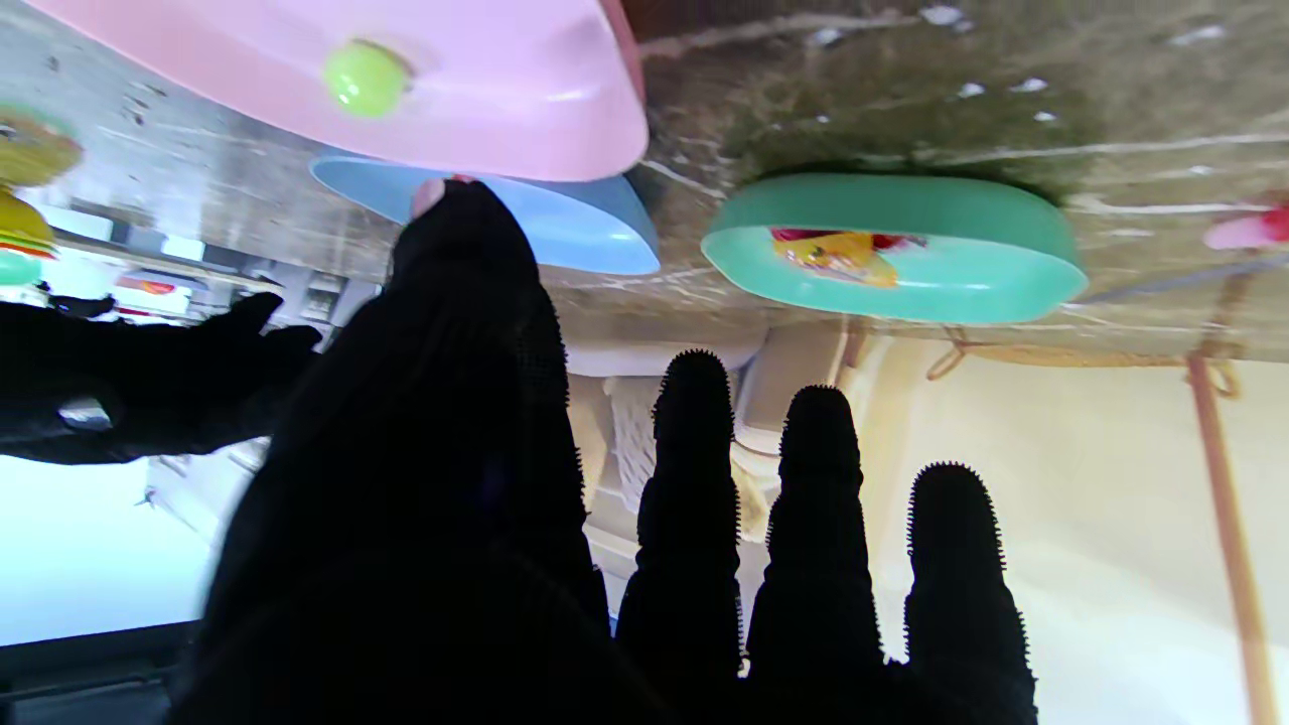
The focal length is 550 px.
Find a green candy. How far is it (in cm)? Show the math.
Location: (365, 71)
Edges: (348, 110), (380, 47)
Apparent size = √((380 − 348)² + (110 − 47)²) = 71 px
Real size ≈ 1.9 cm
Depth = focal length × real size / apparent size = 550 × 1.9 / 71 = 14.7 cm
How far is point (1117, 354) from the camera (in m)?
0.358
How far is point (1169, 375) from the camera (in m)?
0.336
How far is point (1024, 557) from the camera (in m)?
0.351
